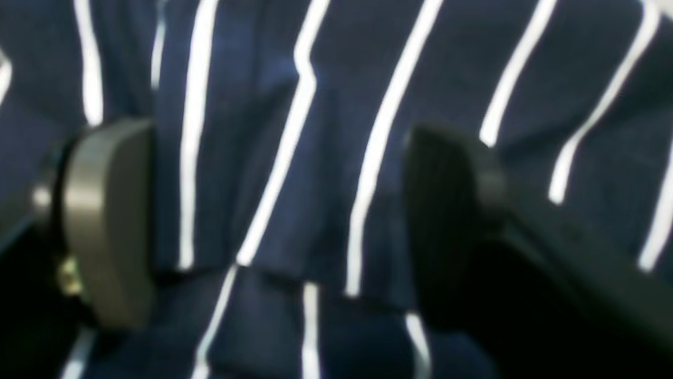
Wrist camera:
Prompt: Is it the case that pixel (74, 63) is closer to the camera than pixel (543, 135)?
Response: Yes

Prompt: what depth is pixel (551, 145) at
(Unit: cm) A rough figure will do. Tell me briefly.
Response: The depth of pixel (551, 145) is 14cm.

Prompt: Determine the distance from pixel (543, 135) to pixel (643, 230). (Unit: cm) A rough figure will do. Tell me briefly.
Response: The distance of pixel (543, 135) from pixel (643, 230) is about 3cm.

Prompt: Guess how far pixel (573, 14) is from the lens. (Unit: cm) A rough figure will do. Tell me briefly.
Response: Pixel (573, 14) sits 14cm from the camera.

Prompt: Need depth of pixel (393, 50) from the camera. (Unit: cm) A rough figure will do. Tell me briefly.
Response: Pixel (393, 50) lies at roughly 13cm from the camera.

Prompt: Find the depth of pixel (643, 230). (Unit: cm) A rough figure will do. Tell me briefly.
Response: From the viewpoint of this photo, pixel (643, 230) is 14cm away.

